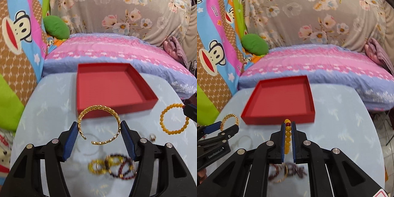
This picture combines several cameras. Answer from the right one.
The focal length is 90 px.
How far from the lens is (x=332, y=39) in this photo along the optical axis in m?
0.95

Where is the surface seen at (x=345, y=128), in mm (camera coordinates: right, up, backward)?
(159, -91, -254)

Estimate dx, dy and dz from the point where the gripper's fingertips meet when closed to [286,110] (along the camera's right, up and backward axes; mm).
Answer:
(-23, -4, -211)

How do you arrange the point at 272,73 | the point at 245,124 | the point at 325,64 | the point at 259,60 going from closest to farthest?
the point at 245,124
the point at 272,73
the point at 325,64
the point at 259,60

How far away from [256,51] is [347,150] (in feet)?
3.38

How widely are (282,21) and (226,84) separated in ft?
3.15

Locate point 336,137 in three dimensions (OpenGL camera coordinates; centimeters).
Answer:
(12.0, -11.2, -23.6)

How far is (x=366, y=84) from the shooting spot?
42.0 centimetres

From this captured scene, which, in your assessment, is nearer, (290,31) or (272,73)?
(272,73)

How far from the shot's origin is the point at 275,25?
86.8 centimetres

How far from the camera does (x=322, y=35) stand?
939mm

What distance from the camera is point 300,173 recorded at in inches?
6.78

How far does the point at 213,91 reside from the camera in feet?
1.11

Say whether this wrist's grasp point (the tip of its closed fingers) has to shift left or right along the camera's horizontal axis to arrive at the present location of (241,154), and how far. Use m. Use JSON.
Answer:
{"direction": "left", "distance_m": 0.030}

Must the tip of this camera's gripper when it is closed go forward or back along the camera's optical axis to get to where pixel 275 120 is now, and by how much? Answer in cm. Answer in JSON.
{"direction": "forward", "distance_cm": 14.6}

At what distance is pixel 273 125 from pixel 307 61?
0.52 m

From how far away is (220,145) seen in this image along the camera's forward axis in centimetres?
8.4

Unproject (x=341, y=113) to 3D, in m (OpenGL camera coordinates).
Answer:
(0.165, -0.051, -0.301)

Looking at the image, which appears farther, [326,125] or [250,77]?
[250,77]

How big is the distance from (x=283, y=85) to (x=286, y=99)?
106 mm

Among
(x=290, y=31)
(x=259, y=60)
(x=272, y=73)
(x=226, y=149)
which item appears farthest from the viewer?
(x=290, y=31)

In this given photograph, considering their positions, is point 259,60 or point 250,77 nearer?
point 250,77

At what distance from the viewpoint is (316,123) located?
0.28 meters

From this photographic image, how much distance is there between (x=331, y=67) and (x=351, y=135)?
17.00 inches

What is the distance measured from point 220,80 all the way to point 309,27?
106.1 centimetres

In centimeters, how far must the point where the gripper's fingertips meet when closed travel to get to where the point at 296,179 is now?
15.4

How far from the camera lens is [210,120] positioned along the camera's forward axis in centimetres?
31.1
